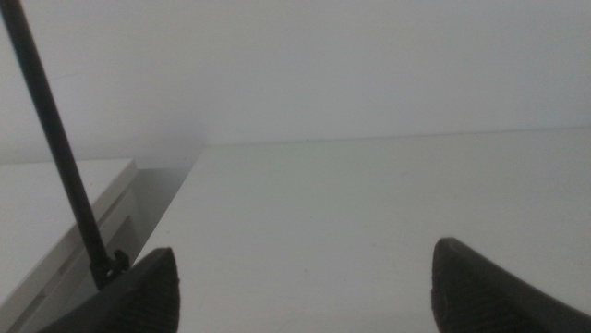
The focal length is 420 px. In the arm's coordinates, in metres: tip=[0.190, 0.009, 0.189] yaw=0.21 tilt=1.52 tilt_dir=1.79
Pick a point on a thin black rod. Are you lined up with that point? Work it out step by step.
Thin black rod: pixel (55, 147)
Spot straight below the gripper: below the picture
Error right in the picture ~ -0.238 m
Error up in the picture ~ 0.282 m
Picture right, in the arm's axes = (cos(yaw), sin(yaw)) = (cos(0.21), sin(0.21)) = (0.978, 0.208)
Picture up, in the arm's axes = (-sin(yaw), cos(yaw)) = (-0.208, 0.978)
Move = error right * picture right + error up * picture up = -0.238 * (0.978, 0.208) + 0.282 * (-0.208, 0.978) = (-0.291, 0.226) m
Target = tip + move = (0.190, 0.009) + (-0.291, 0.226) = (-0.101, 0.235) m
Length of the move = sqrt((-0.291)**2 + 0.226**2) = 0.368 m
Lined up (within 0.02 m)? 0.368 >= 0.02, so no
